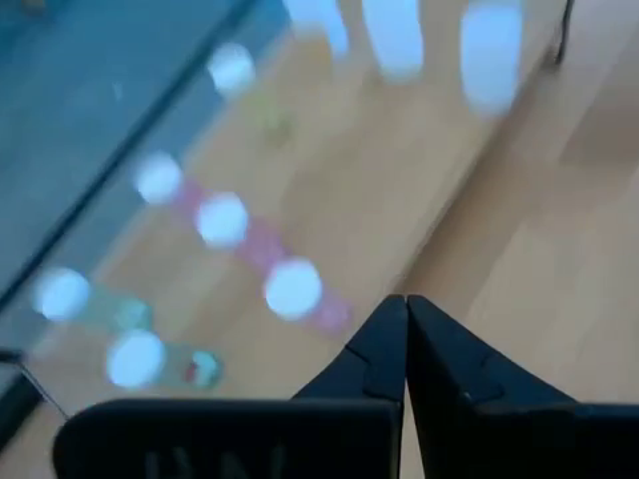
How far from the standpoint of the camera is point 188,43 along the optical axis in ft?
6.21

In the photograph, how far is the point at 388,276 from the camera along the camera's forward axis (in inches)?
9.92

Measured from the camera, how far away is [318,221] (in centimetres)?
28.2

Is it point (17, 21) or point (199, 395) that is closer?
point (199, 395)

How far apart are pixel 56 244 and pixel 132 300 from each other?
5.306ft

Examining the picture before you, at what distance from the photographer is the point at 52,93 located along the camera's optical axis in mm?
2077

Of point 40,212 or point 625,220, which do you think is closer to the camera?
point 625,220

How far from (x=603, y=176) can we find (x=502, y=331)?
128 millimetres

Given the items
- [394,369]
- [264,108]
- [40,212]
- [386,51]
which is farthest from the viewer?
[40,212]

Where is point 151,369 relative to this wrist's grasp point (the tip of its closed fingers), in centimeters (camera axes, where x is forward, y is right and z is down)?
(10.5, -10.1, 4.2)

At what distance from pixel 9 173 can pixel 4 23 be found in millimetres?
1078

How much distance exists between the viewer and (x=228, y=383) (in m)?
0.26

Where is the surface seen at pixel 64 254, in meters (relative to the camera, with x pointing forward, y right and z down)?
(1.649, -0.912, 0.056)

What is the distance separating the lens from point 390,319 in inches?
3.40

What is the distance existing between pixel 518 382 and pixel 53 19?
2.88 meters

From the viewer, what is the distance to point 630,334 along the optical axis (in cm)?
23.2

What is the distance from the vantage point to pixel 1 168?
198.1 centimetres

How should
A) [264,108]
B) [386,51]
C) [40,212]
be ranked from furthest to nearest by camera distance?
[40,212] > [264,108] > [386,51]

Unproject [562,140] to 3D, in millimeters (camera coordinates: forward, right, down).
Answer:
(291, 174, -71)

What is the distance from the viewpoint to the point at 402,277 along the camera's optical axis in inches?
10.01

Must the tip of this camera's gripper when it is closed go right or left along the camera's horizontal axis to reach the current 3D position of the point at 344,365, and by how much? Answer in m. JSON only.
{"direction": "left", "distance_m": 0.018}

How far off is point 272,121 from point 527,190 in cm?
18.6

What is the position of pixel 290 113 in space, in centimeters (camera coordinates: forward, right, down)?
(32.4, -2.0, -9.3)

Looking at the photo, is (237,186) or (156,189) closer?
(156,189)

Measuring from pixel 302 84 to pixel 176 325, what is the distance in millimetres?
195

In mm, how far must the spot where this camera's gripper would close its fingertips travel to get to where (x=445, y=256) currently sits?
193

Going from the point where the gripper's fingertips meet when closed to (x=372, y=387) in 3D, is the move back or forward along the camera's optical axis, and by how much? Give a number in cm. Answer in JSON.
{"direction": "back", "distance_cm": 4.7}
